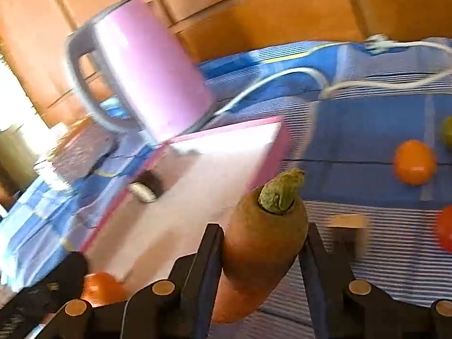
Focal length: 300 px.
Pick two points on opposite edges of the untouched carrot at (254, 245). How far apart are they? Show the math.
Actual size ≈ 2.8 cm
Edge pixels: (225, 233), (293, 261)
Apparent size = √((293 - 225)² + (261 - 233)²) = 74 px
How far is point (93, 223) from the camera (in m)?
0.377
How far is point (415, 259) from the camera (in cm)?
16.7
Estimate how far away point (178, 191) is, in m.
0.343
